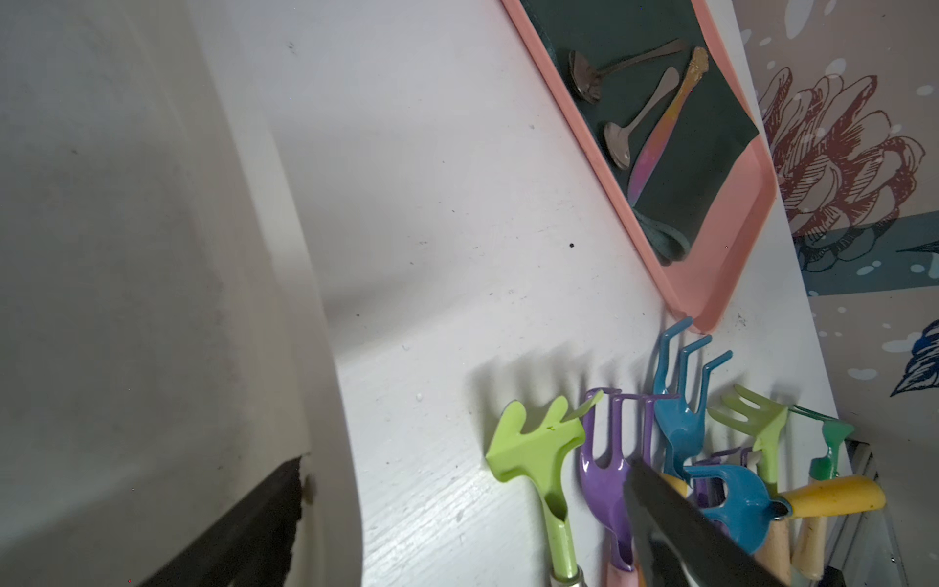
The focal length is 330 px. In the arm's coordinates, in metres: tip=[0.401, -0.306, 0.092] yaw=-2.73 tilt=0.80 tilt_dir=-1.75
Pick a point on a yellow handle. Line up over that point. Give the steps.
Yellow handle: at (852, 494)
Where the gripper would land: (386, 421)
Error right in the image ≈ 0.365 m
Error up in the image ≈ -0.076 m
Image right, in the arm's axes = (cos(yaw), sin(yaw)) = (cos(-2.73), sin(-2.73)) = (-0.916, -0.400)
Image up, in the arm's axes = (-sin(yaw), cos(yaw)) = (0.400, -0.916)
Move = error right × image right + error up × image up = 0.365 × (-0.916, -0.400) + (-0.076) × (0.400, -0.916) = (-0.365, -0.076) m
Goal = tip + move = (0.401, -0.306) + (-0.365, -0.076) = (0.036, -0.382) m
Length of the move = √((-0.365)² + (-0.076)²) = 0.373 m
Lined up before moving (within 0.02 m)? 0.373 ≥ 0.02, so no
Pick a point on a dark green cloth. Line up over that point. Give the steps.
Dark green cloth: at (611, 29)
Where the gripper would land: (386, 421)
Error right in the image ≈ 0.173 m
Error up in the image ≈ 0.276 m
Image right, in the arm's axes = (cos(yaw), sin(yaw)) = (cos(-2.73), sin(-2.73)) = (-0.916, -0.400)
Image up, in the arm's axes = (-sin(yaw), cos(yaw)) = (0.400, -0.916)
Move = error right × image right + error up × image up = 0.173 × (-0.916, -0.400) + 0.276 × (0.400, -0.916) = (-0.048, -0.322) m
Goal = tip + move = (0.401, -0.306) + (-0.048, -0.322) = (0.353, -0.628) m
Length of the move = √((-0.048)² + (-0.322)²) = 0.326 m
Lined up before moving (within 0.02 m)? 0.326 ≥ 0.02, so no
